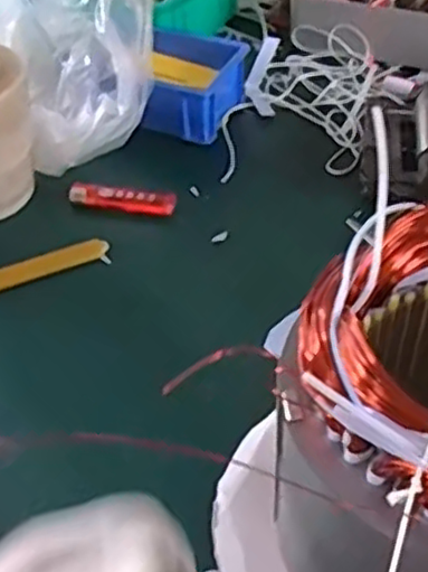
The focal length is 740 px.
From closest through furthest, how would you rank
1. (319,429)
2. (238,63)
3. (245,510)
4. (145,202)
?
(319,429) → (245,510) → (145,202) → (238,63)

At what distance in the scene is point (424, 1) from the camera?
2.446ft

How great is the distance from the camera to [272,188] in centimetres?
63.6

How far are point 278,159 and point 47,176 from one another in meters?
0.20

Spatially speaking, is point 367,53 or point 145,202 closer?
point 145,202

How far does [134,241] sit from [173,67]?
175mm

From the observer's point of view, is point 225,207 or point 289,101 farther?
point 289,101

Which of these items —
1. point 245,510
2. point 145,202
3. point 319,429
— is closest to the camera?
point 319,429

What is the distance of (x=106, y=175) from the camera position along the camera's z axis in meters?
0.65

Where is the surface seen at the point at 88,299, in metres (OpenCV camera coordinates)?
(-0.092, 0.011, 0.558)

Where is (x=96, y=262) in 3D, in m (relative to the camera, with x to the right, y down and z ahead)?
(-0.088, -0.017, 0.577)

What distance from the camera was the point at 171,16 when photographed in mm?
737

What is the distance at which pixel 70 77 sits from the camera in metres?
0.65

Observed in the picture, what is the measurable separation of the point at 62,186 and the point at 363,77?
32.1cm

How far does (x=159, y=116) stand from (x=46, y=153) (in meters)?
0.10

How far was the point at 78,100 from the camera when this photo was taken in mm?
651

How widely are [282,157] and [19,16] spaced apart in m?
0.28

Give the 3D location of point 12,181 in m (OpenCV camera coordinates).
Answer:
(-0.156, -0.080, 0.603)

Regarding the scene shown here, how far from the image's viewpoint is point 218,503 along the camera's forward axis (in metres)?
0.40

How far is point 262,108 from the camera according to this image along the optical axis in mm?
724

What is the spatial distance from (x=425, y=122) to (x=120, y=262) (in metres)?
0.28

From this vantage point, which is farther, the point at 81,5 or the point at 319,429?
the point at 81,5

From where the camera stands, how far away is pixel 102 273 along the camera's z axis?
57.2cm
